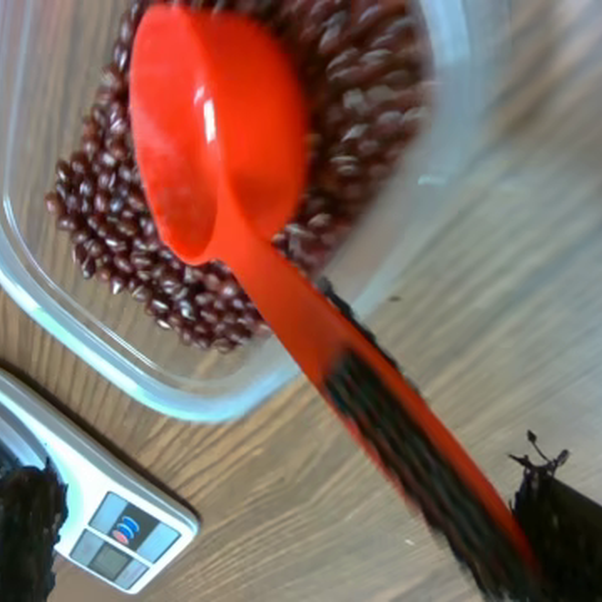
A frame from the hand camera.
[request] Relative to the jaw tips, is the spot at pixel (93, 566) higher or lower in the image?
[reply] In the image, the spot at pixel (93, 566) appears lower than the jaw tips.
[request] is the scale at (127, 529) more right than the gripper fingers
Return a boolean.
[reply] False
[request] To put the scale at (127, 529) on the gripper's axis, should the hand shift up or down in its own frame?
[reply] Go down.
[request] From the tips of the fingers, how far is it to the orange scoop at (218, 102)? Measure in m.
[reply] approx 0.09 metres
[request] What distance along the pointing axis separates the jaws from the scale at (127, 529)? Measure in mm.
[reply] Still 196 millimetres.
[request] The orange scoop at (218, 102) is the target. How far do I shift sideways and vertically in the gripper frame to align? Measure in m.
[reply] Go 0.02 metres left and 0.06 metres up.
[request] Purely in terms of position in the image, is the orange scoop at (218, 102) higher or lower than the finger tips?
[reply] In the image, the orange scoop at (218, 102) appears higher than the finger tips.
